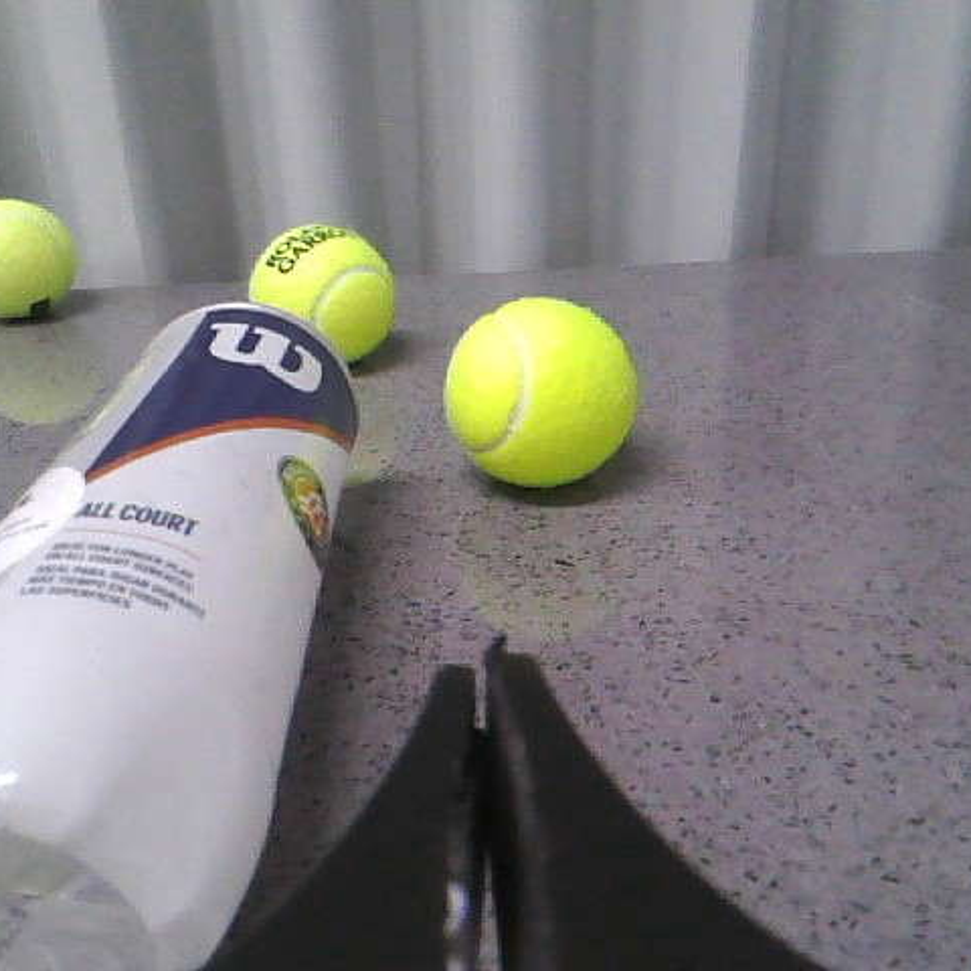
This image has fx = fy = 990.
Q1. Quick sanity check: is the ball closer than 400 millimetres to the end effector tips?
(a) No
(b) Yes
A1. b

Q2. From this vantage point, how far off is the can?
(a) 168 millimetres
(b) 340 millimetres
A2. a

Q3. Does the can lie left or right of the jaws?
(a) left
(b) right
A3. a

